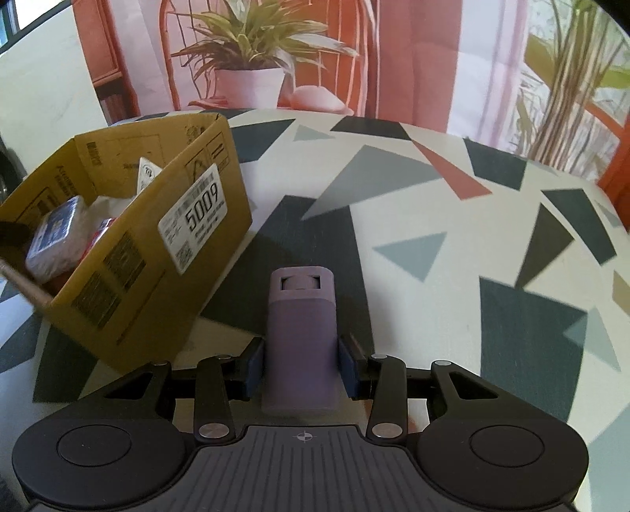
The lilac bottle appears at a camera distance of 12.6 cm.
Side to side, the width of the lilac bottle is about 3.2 cm.
